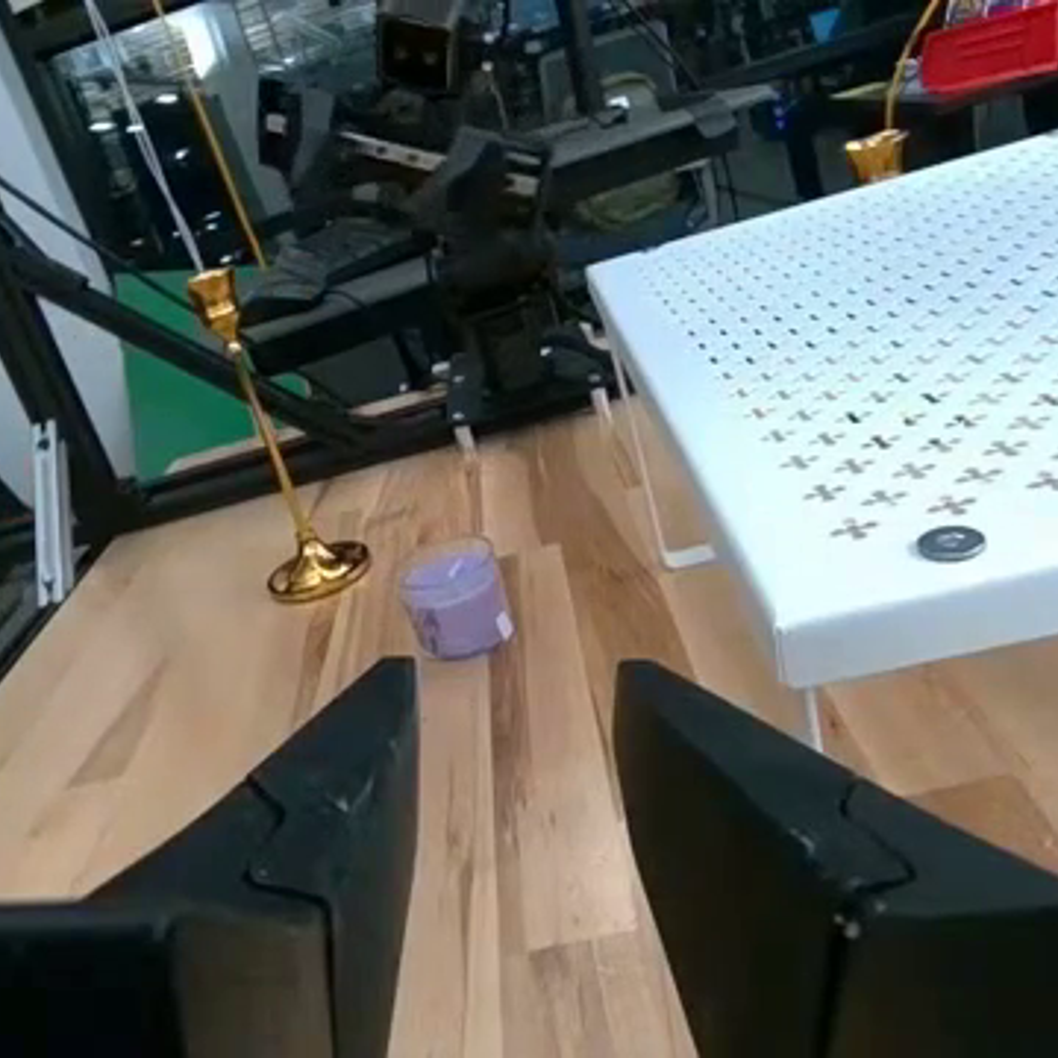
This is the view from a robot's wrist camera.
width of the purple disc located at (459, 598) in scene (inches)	1.9
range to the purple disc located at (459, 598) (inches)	17.8
